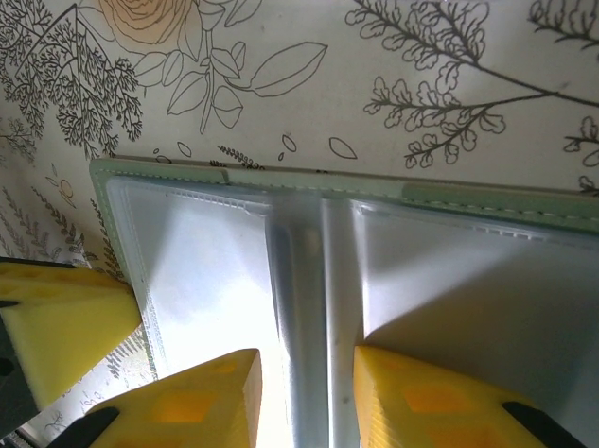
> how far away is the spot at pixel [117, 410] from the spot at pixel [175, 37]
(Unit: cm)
8.3 centimetres
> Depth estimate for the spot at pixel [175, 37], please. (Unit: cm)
9.1 centimetres
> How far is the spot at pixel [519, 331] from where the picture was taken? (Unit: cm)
6.9 centimetres
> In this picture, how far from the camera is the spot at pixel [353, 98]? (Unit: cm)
7.3 centimetres
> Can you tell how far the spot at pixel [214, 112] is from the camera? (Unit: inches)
3.7 inches
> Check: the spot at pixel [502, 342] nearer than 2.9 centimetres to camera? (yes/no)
no
